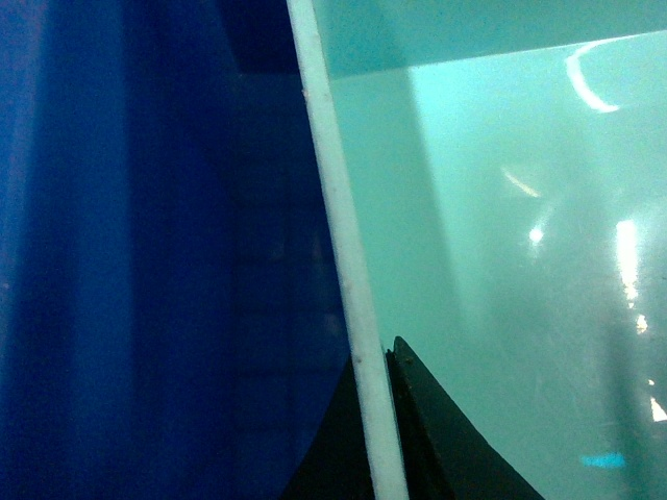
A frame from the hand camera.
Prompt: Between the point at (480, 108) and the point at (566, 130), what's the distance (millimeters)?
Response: 36 mm

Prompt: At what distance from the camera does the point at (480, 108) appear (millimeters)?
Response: 168 mm

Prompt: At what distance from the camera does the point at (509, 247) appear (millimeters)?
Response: 160 mm

